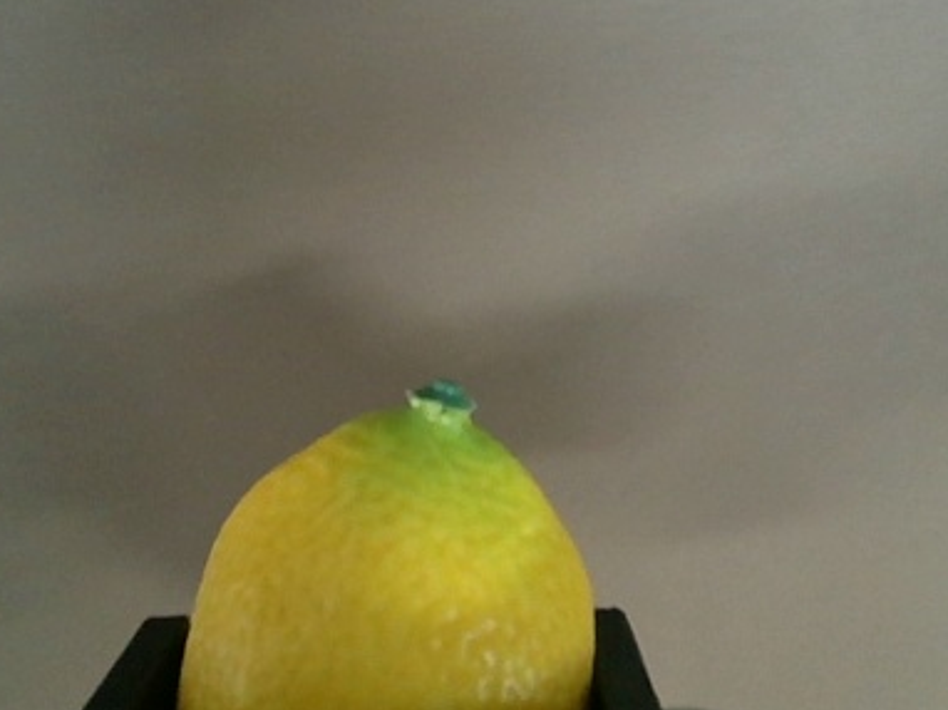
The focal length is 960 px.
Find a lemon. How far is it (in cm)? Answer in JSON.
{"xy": [383, 691], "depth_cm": 12.2}
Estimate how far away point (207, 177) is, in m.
0.20
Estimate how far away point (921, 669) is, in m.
0.26
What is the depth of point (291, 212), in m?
0.20
